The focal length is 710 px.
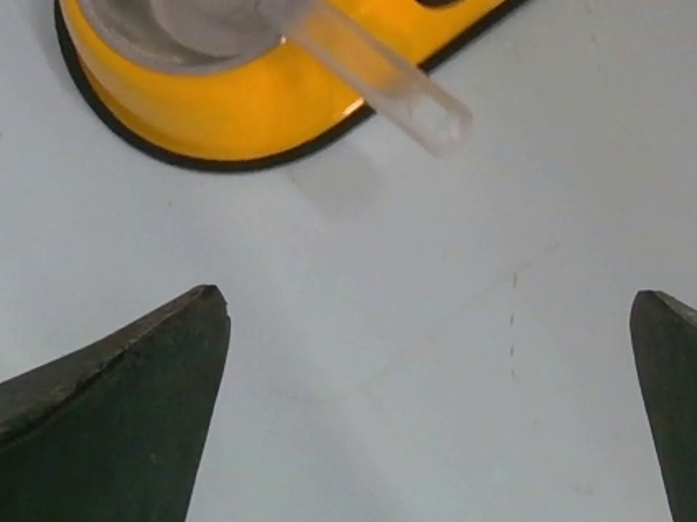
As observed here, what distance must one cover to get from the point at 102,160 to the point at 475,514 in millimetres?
275

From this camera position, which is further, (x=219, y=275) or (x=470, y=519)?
(x=219, y=275)

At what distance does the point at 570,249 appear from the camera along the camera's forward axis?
342 mm

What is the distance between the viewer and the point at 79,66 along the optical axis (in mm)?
412

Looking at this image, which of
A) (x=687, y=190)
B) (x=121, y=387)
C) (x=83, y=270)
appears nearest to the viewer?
(x=121, y=387)

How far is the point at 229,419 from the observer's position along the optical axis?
38.2 centimetres

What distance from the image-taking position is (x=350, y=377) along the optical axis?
367mm

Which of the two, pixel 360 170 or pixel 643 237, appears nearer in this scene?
pixel 643 237

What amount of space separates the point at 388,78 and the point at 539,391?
6.59 inches

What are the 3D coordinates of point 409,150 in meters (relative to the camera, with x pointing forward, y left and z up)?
(0.365, -0.032, 0.058)

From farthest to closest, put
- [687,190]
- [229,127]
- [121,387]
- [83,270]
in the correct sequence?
[83,270] → [229,127] → [687,190] → [121,387]

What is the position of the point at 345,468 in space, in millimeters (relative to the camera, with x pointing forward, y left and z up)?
(365, 0, -104)

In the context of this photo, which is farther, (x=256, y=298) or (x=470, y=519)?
(x=256, y=298)

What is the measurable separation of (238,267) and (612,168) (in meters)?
0.20

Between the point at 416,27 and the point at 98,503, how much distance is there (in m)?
0.29

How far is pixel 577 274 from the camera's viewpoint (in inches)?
13.41

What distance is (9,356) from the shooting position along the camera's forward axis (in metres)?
0.42

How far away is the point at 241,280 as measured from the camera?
1.262 ft

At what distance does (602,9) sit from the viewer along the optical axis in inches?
13.52

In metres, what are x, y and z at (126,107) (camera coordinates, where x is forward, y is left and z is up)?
(0.400, 0.120, 0.084)

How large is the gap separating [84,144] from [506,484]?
0.960 feet

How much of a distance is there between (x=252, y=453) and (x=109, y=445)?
28.4cm

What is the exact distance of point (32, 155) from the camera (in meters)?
0.42
